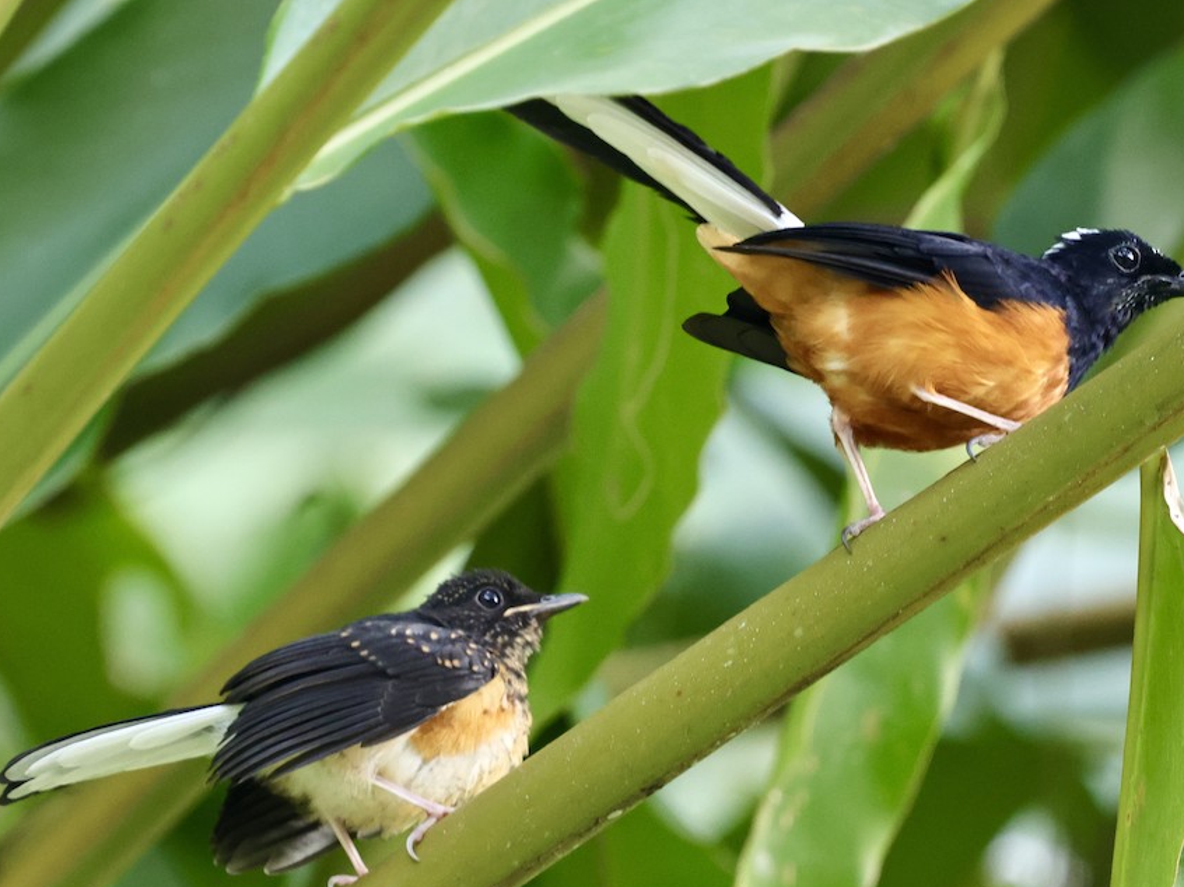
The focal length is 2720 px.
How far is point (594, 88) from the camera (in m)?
0.59
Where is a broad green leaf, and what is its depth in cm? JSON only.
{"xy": [644, 403], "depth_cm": 66.6}
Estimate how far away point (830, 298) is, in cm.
62.4
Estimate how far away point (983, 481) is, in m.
0.48
